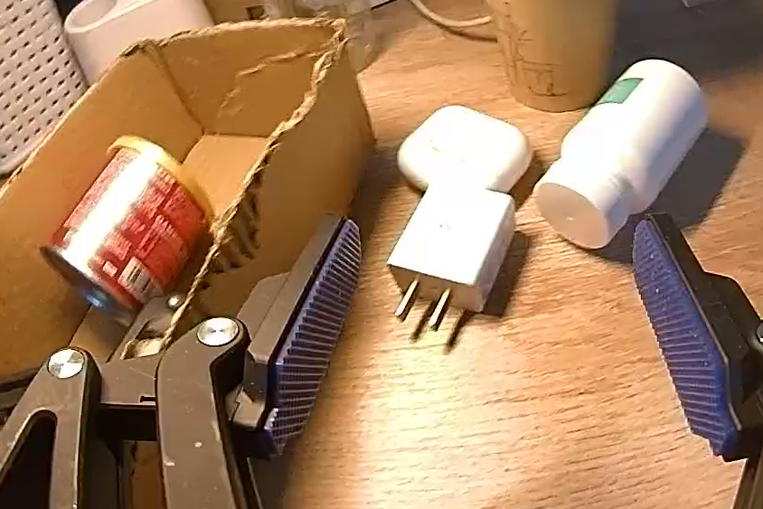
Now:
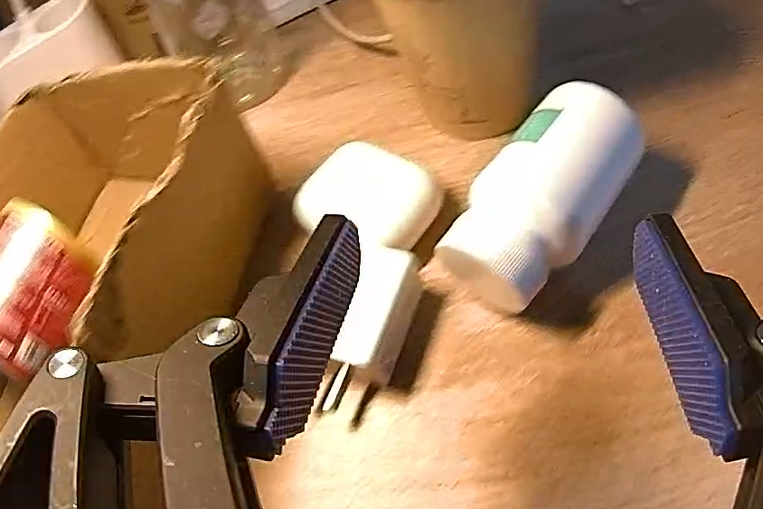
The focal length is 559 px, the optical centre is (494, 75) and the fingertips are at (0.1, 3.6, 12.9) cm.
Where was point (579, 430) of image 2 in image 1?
[651, 351]
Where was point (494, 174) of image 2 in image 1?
[586, 128]
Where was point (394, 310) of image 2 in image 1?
[494, 244]
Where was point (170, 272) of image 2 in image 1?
[289, 203]
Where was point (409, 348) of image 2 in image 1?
[503, 279]
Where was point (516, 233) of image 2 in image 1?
[607, 174]
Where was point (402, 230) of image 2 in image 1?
[501, 176]
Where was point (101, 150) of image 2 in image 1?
[201, 105]
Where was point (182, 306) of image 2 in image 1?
[298, 233]
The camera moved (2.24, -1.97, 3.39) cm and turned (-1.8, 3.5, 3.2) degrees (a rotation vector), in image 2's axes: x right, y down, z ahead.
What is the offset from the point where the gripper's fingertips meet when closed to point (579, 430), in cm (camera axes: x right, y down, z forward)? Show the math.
Match in image 1: (651, 351)
Lens distortion: too large to triangulate
Estimated depth ≈ 13.9 cm
Right of the camera ≈ 2.5 cm
Down from the camera ≈ 10.5 cm
Offset = (right, down, depth) − fingertips = (2.5, 10.5, 13.9) − (0.1, 3.6, 12.9) = (2.4, 6.9, 1.0) cm
Would the fingertips close on that exact spot? no
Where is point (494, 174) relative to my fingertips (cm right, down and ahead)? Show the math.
Match in image 1: (586, 128)
Lens distortion: small
Without the rotation = (586, 128) rotated by (1.8, -3.5, -3.2) degrees = (553, 106)
Disparity in y = 106 − 174 = -68 px
Pixels from centre = 106 − 75 = 31 px
Depth = (focal length × move down − pixels from centre × move ahead) ÷ disparity = (559 × (-1.97) − 31 × 3.39) ÷ (-68) = (-1101.23 − 105.09) ÷ (-68) = -1206.32 ÷ (-68) = 17.7 cm
Right of the camera = (x − centre x) × depth ÷ focal length = (494 − 494) × 17.7 ÷ 559 = 0.0 cm
Down from the camera = (y − centre y) × depth ÷ focal length = (174 − 75) × 17.7 ÷ 559 = 3.1 cm
Offset = (right, down, depth) − fingertips = (0.0, 3.1, 17.7) − (0.1, 3.6, 12.9) = (-0.1, -0.5, 4.8) cm
Would the fingertips close on that exact spot? no
